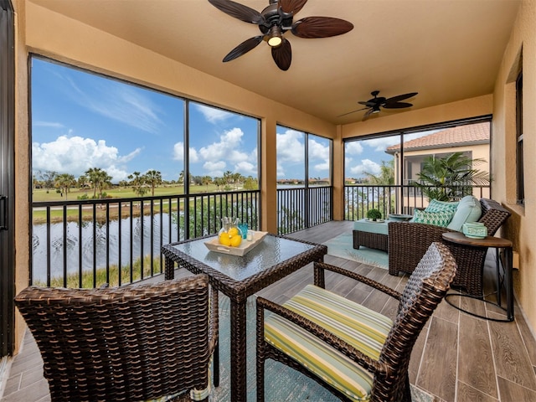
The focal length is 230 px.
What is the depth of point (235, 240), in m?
1.61
